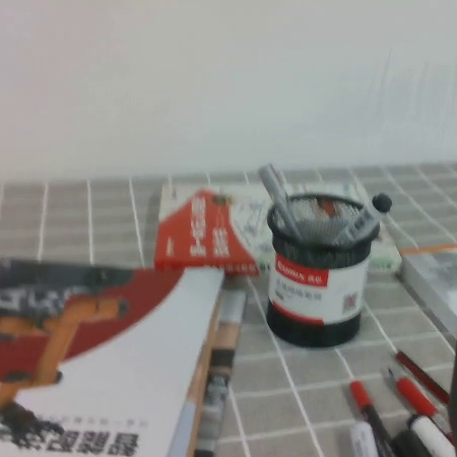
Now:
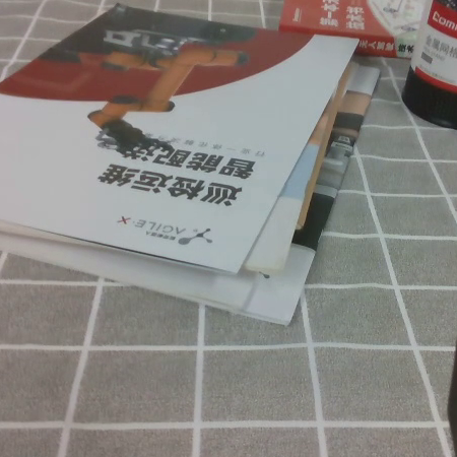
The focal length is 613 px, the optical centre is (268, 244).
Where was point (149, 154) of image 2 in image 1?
[42, 441]
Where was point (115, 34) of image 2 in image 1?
[2, 294]
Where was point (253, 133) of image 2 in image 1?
[136, 398]
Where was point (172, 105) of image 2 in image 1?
[60, 375]
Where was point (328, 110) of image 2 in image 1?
[202, 357]
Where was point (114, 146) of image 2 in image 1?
[9, 437]
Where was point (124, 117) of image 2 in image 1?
[16, 398]
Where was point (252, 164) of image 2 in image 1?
[136, 437]
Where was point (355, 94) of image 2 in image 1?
[226, 326]
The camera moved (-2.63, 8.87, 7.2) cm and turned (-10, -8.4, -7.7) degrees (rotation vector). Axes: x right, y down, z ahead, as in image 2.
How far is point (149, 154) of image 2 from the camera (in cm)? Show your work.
Same point in image 1: (42, 441)
Lens distortion: small
Without the rotation = (42, 441) rotated by (10, 8.4, 7.7) degrees = (130, 299)
Disparity in y = 299 − 154 = 145 px
Pixels from centre = 299 − 244 = 55 px
Depth = (focal length × move down − pixels from centre × move ahead) ÷ disparity = (613 × 8.87 − 55 × 7.2) ÷ 145 = (5437.31 − 396) ÷ 145 = 5041.31 ÷ 145 = 34.8 cm
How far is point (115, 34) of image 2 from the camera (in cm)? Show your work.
Same point in image 1: (2, 294)
Lens distortion: small
Without the rotation = (2, 294) rotated by (10, 8.4, 7.7) degrees = (105, 158)
Disparity in y = 158 − 34 = 124 px
Pixels from centre = 158 − 244 = -86 px
Depth = (focal length × move down − pixels from centre × move ahead) ÷ disparity = (613 × 8.87 − (-86) × 7.2) ÷ 124 = (5437.31 − (-619.2)) ÷ 124 = 6056.51 ÷ 124 = 48.8 cm
